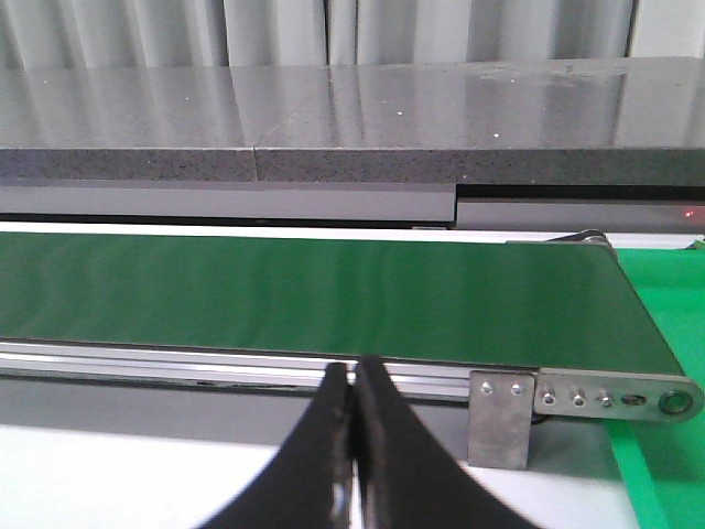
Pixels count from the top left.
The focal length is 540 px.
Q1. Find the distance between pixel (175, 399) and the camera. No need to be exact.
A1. Looks like 0.38 m.

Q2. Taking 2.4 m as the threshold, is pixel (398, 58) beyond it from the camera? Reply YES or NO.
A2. NO.

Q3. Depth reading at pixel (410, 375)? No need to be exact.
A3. About 0.30 m.

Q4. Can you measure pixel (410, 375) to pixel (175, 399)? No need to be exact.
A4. Around 0.18 m, point to point.

